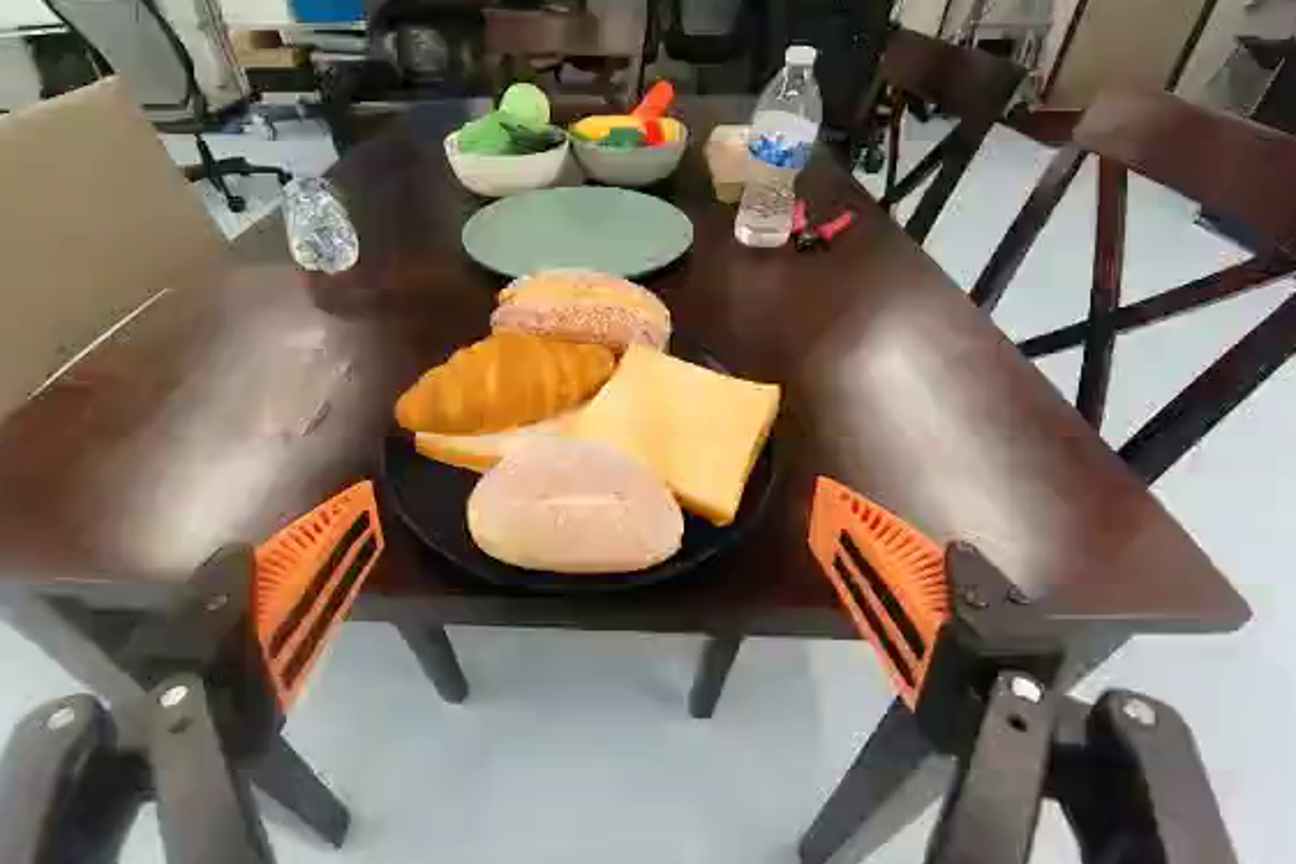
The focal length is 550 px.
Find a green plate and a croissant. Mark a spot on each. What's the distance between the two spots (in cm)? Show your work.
Green plate: at (578, 234), depth ~ 62.7 cm
Croissant: at (495, 384), depth ~ 33.4 cm
Offset across the image ~ 17.5 cm
Depth offset = 62.7 - 33.4 = 29.3 cm
Total distance = sqrt(offset across the image**2 + depth offset**2) = sqrt(17.5**2 + 29.3**2) = 34.1 cm
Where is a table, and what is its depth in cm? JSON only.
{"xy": [876, 433], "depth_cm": 37.5}
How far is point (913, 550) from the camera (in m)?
0.14
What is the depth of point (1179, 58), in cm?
346.1
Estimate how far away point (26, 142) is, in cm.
56.8
